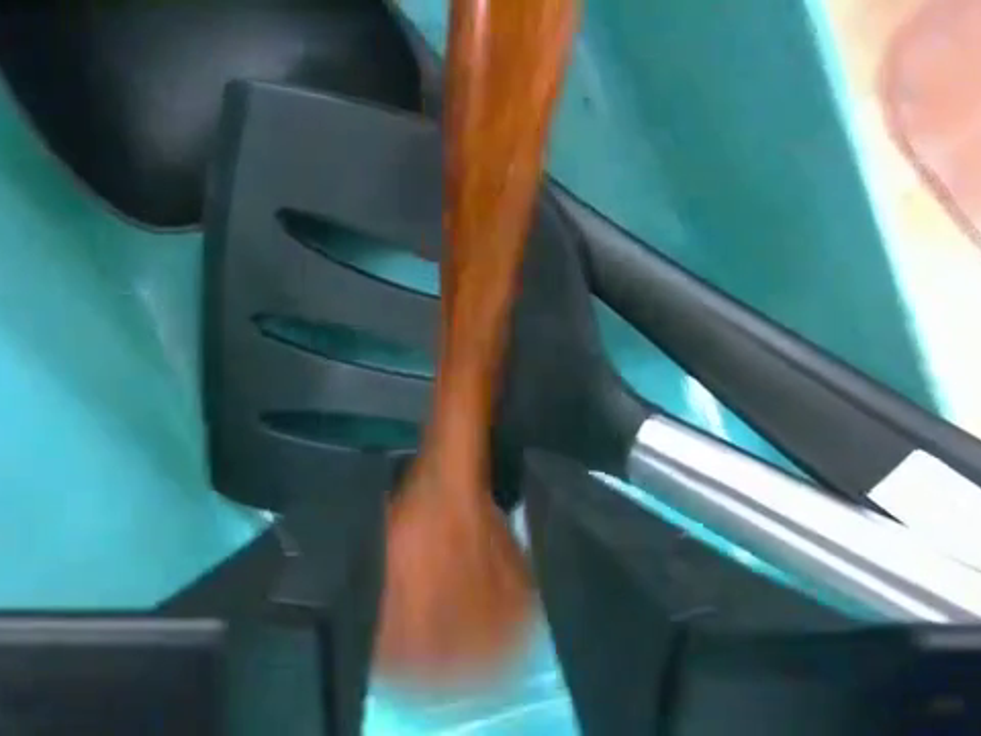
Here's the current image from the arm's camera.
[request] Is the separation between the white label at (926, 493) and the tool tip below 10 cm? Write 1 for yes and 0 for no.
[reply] 1
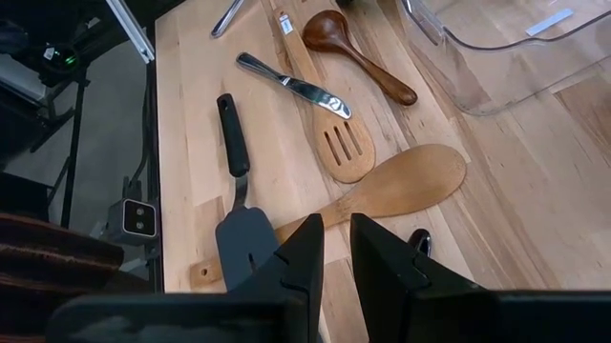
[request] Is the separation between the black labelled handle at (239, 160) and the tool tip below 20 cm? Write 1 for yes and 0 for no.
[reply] 0
